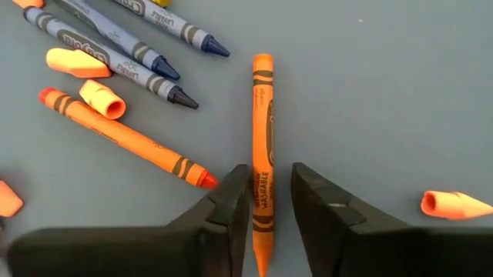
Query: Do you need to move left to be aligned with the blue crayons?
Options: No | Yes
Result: Yes
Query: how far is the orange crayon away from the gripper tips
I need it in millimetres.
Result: 16 millimeters
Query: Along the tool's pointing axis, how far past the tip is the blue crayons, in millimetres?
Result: 21 millimeters
